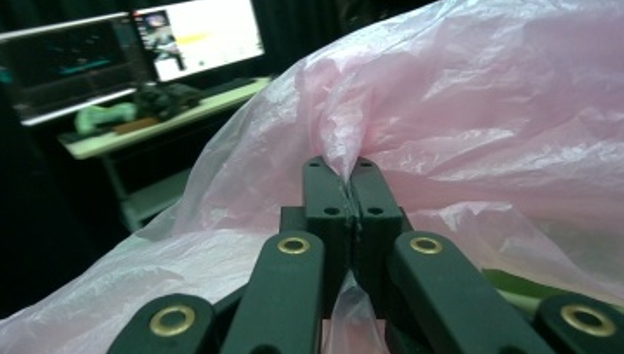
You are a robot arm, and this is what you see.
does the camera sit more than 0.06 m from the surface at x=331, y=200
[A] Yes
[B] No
A
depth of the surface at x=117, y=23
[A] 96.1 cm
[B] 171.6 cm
B
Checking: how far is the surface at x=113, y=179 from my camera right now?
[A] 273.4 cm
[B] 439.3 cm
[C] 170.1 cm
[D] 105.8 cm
C
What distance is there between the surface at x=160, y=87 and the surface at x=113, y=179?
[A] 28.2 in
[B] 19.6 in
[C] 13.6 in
B
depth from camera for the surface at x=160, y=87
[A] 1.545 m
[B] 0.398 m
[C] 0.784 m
A
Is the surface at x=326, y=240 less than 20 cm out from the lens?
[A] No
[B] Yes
B
